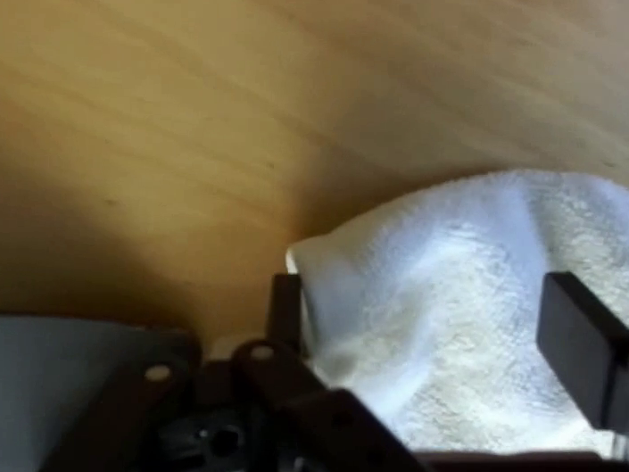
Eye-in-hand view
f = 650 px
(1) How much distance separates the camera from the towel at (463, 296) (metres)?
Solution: 0.179 m
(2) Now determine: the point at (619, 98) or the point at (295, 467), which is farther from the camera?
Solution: the point at (619, 98)
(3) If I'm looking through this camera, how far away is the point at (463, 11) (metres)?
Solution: 0.182 m
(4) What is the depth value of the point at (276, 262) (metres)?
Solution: 0.197 m
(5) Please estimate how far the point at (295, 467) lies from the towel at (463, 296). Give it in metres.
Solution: 0.093 m
